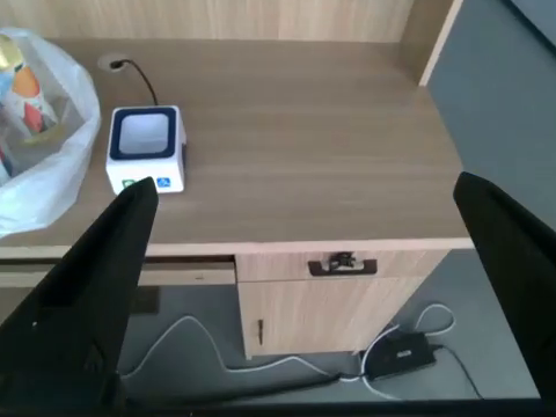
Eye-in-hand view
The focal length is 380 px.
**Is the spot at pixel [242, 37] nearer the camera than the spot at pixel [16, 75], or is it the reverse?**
The closer one is the spot at pixel [16, 75].

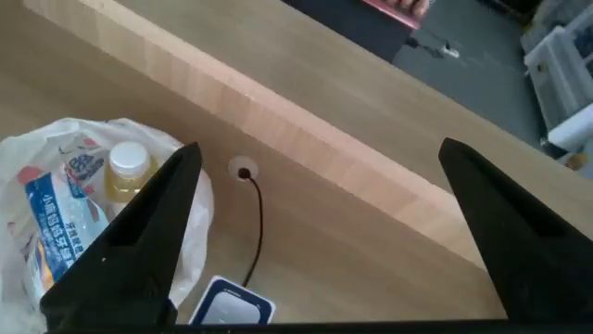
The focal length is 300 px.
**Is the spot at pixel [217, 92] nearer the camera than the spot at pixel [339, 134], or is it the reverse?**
The closer one is the spot at pixel [339, 134].

